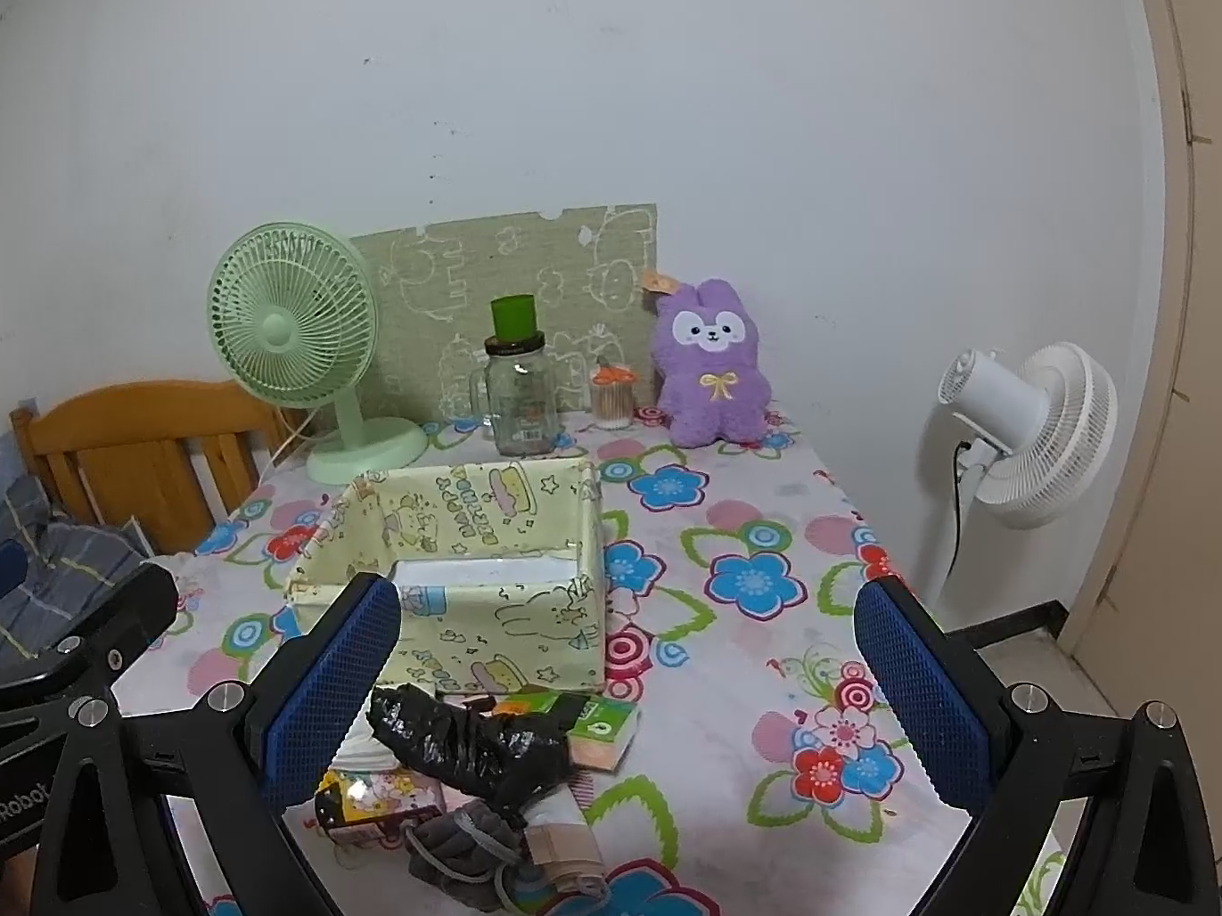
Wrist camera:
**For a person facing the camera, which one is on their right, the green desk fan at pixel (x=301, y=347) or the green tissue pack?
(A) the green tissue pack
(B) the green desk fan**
(B)

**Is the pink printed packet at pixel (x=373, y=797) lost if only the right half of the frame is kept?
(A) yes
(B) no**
(A)

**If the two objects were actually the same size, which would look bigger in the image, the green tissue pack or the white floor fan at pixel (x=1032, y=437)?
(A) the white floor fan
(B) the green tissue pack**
(B)

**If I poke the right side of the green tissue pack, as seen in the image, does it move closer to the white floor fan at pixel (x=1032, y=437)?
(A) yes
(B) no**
(B)

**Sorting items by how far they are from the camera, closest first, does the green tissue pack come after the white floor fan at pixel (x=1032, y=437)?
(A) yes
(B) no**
(B)

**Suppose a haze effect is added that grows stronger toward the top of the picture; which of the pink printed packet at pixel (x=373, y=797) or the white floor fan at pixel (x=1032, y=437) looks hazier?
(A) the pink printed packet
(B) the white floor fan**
(B)

